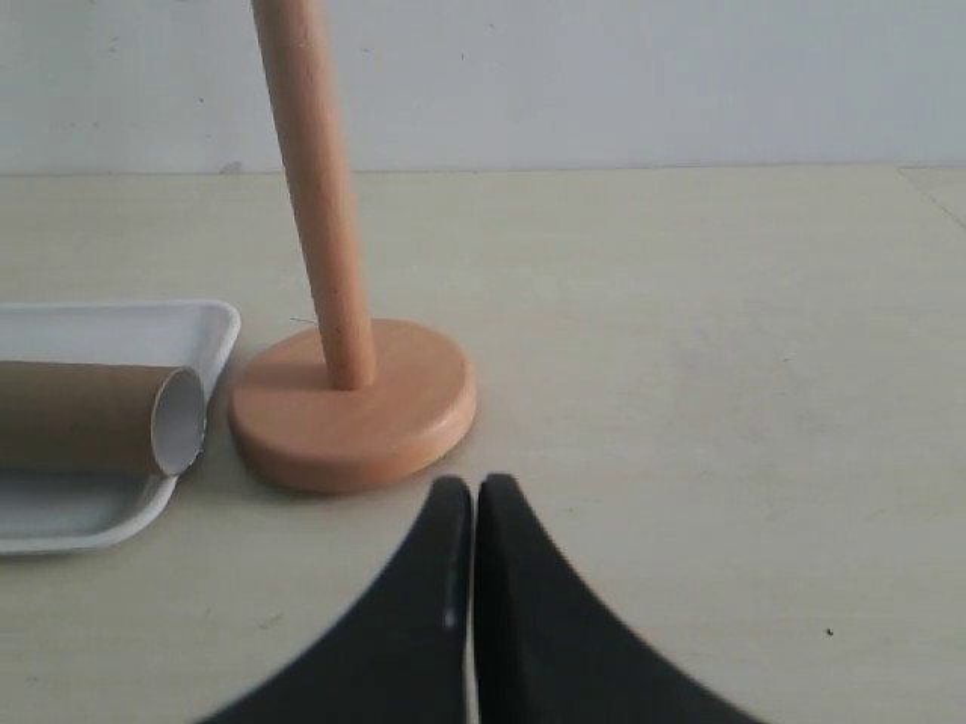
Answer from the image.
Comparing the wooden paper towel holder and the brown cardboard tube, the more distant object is the wooden paper towel holder.
